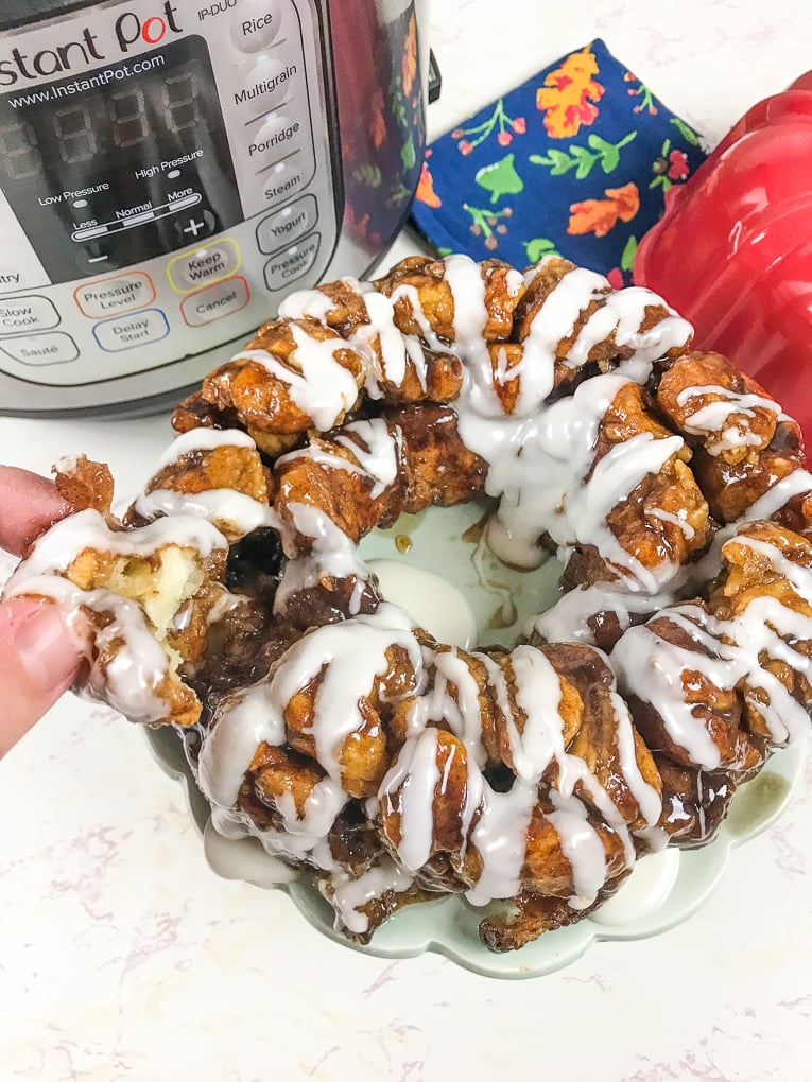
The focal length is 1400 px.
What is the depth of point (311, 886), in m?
0.41
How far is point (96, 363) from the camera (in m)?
0.44
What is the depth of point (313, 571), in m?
0.40
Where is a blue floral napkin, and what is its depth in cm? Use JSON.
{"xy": [557, 168], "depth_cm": 55.1}
